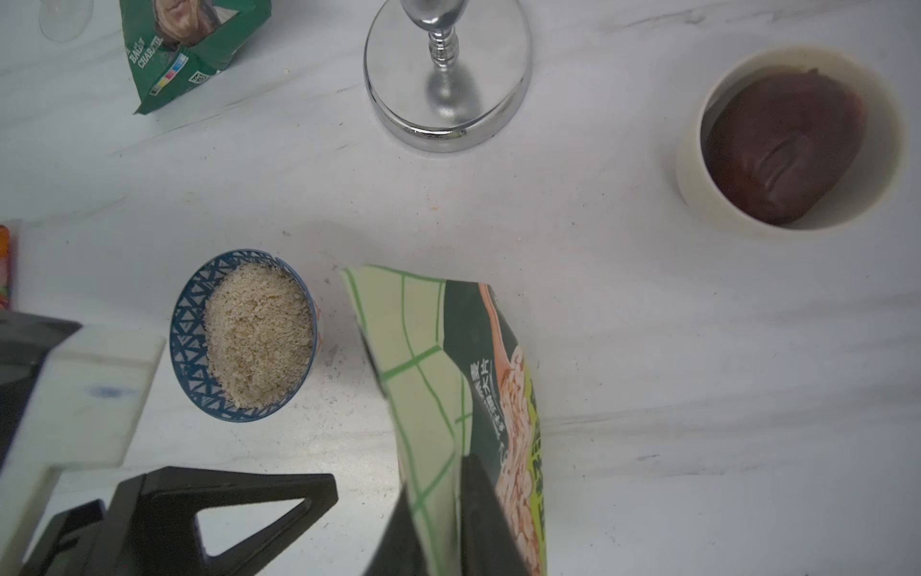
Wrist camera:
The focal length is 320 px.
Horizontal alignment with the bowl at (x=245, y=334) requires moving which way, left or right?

Relative to the gripper, the bowl at (x=245, y=334) is on the left.

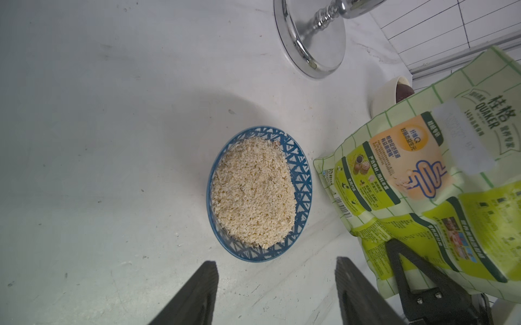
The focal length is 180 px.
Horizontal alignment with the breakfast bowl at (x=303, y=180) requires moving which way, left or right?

Relative to the gripper, the breakfast bowl at (x=303, y=180) is on the right.

